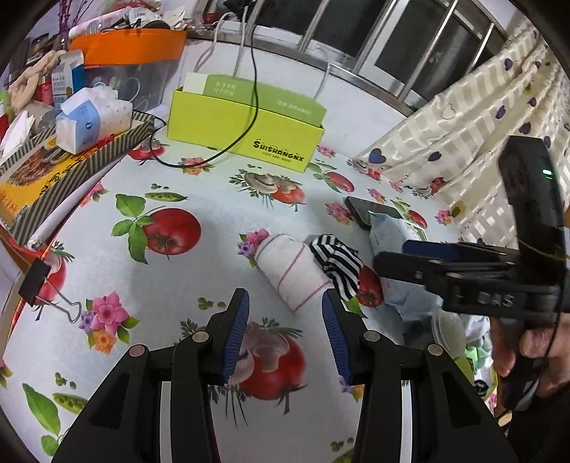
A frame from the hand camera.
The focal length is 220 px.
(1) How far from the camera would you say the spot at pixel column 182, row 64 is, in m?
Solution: 0.375 m.
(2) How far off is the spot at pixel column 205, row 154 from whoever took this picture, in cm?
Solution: 33.3 cm.
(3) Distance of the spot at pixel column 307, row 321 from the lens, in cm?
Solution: 20.7 cm.
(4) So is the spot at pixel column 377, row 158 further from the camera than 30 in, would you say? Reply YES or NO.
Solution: NO.
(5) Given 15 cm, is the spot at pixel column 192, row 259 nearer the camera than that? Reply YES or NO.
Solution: NO.
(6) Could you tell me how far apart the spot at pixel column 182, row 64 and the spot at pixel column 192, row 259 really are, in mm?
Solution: 515 mm.
